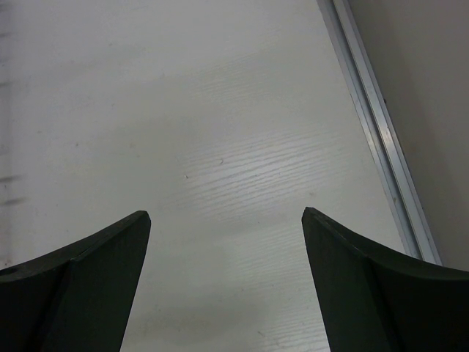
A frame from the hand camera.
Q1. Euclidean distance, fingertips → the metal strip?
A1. Approximately 8.6 in.

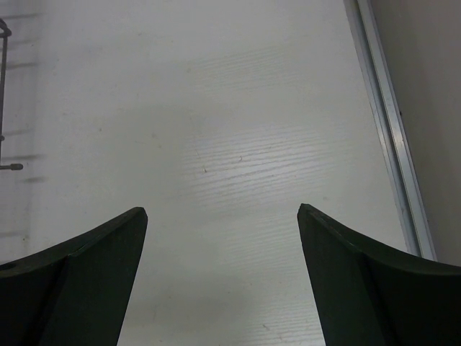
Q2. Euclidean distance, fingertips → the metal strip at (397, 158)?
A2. Approximately 9.3 in.

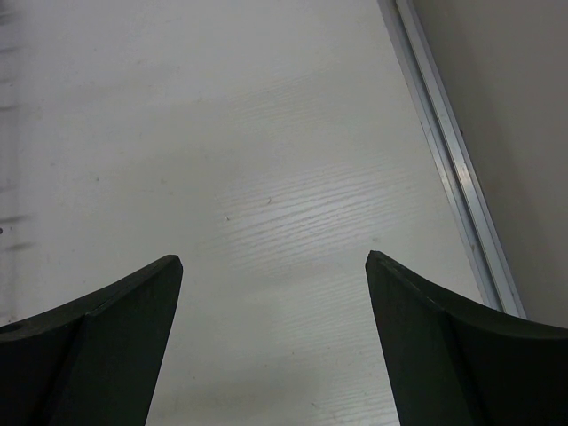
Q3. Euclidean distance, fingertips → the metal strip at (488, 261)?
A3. Approximately 8.9 in.

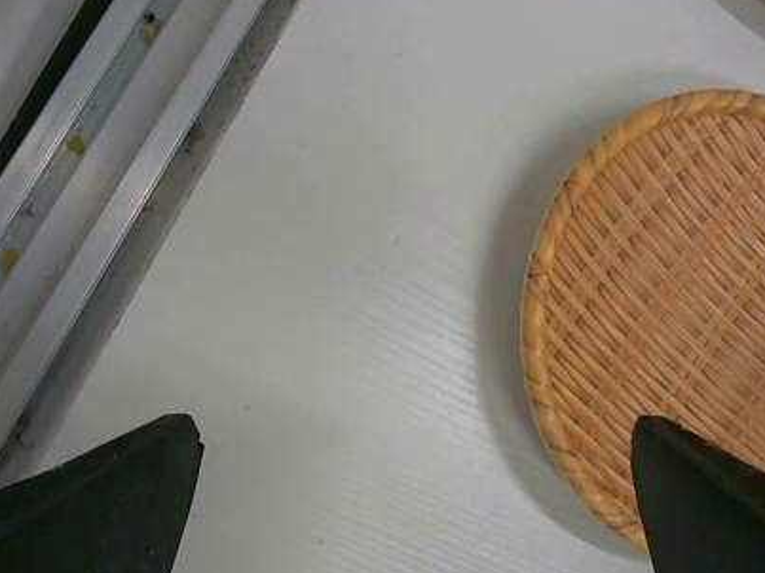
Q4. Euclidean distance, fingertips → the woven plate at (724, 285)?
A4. Approximately 6.8 in.

